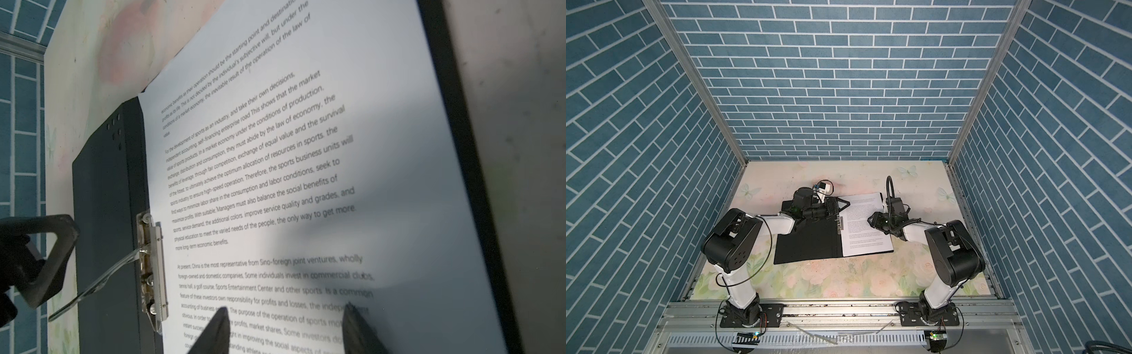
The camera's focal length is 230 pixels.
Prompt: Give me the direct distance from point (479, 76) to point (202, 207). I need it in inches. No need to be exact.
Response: My estimate is 6 in.

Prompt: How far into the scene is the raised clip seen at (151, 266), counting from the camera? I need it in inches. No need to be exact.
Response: Approximately 8 in.

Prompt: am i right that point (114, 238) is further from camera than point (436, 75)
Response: yes

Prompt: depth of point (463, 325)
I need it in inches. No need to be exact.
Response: Maybe 3 in.

